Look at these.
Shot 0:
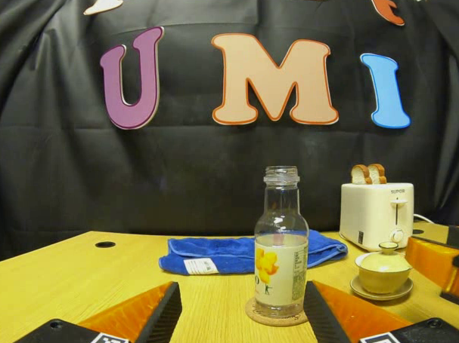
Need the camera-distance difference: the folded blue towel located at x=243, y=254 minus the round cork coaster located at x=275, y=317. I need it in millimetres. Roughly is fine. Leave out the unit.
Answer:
199
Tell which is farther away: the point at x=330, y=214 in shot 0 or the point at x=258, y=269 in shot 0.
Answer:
point at x=330, y=214 in shot 0
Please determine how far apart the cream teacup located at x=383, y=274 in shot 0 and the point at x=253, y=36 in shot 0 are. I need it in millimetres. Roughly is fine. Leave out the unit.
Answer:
707
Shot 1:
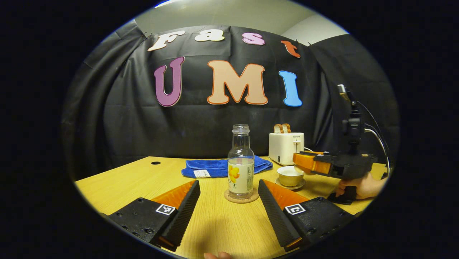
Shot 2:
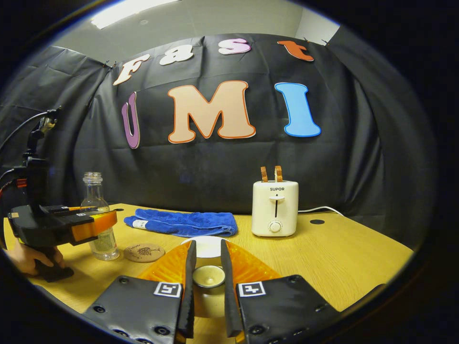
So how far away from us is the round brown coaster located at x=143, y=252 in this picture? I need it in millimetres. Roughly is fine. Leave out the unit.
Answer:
259
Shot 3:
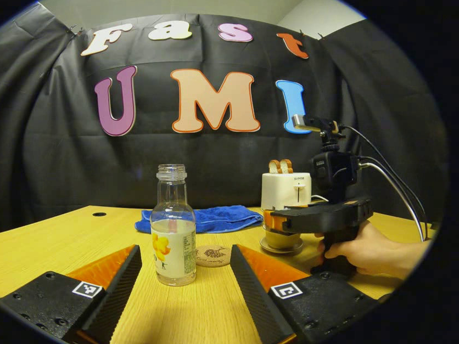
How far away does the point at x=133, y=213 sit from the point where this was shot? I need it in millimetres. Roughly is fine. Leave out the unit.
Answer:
543
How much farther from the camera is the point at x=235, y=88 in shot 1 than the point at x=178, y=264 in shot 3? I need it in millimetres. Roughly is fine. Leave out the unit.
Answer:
394
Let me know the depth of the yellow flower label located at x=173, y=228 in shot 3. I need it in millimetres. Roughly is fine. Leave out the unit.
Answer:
184
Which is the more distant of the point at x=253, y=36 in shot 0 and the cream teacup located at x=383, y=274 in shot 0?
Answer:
point at x=253, y=36 in shot 0
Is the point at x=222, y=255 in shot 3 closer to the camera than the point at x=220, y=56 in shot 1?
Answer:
yes
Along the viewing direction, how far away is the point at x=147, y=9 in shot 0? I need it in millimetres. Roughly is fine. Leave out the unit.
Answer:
608
